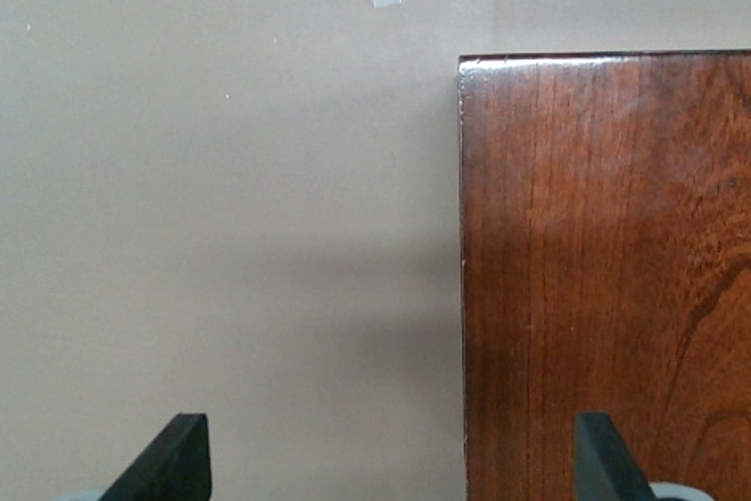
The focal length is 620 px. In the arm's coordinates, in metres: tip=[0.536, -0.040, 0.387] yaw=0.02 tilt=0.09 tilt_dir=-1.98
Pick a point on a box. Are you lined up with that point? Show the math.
Box: pixel (700, 289)
Going straight down, the gripper lands at: (436, 195)
Gap right in the picture ≈ 0.154 m
Gap up in the picture ≈ -0.022 m
Picture right, in the arm's axes = (cos(yaw), sin(yaw)) = (cos(0.02), sin(0.02)) = (1.000, 0.020)
Picture up, in the arm's axes = (-sin(yaw), cos(yaw)) = (-0.020, 1.000)
Move = gap right × picture right + gap up × picture up = 0.154 × (1.000, 0.020) + (-0.022) × (-0.020, 1.000) = (0.154, -0.019) m
New position = tip + move = (0.536, -0.040) + (0.154, -0.019) = (0.690, -0.059) m
Distance to move = √(0.154² + (-0.019)²) = 0.155 m
Lined up (within 0.02 m)? 0.155 ≥ 0.02, so no
